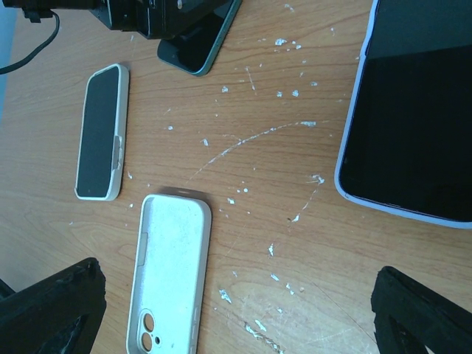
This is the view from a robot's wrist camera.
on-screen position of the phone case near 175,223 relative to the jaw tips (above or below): Above.
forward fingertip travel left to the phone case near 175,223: 13 cm.
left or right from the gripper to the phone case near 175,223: Left.
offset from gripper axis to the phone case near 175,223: 5 cm left, then 8 cm down.
